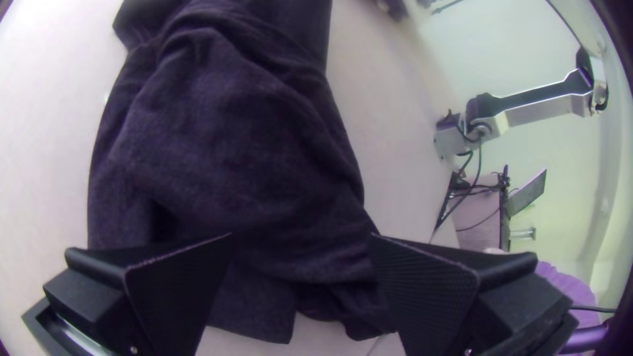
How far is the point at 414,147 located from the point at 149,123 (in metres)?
0.350

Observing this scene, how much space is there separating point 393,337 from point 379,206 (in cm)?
21.3

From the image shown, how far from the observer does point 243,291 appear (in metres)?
0.154

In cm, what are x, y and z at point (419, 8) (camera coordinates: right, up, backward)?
(24.6, 36.1, -31.9)

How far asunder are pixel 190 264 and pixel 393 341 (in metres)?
0.349

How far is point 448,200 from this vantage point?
37.5 cm

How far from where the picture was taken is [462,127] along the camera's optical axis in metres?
0.340

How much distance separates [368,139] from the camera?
0.267 meters

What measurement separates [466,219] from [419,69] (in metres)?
0.617

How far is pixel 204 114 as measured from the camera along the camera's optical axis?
11.9cm

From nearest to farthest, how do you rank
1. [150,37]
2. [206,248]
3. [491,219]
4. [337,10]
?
[206,248] < [150,37] < [337,10] < [491,219]

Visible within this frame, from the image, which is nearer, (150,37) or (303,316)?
(150,37)

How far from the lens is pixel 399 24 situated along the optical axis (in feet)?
1.307

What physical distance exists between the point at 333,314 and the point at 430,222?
245 mm

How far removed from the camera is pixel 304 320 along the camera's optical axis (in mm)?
195

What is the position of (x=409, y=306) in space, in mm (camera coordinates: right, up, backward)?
(41, -47, -69)

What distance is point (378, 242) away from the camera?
98 mm

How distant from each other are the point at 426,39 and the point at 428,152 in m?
0.404

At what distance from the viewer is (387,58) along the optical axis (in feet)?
1.078

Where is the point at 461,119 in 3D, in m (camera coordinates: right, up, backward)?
(0.313, 0.122, -0.349)

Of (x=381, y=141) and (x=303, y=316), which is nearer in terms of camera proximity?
(x=303, y=316)

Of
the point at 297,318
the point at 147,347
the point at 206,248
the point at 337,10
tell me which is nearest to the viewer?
the point at 147,347
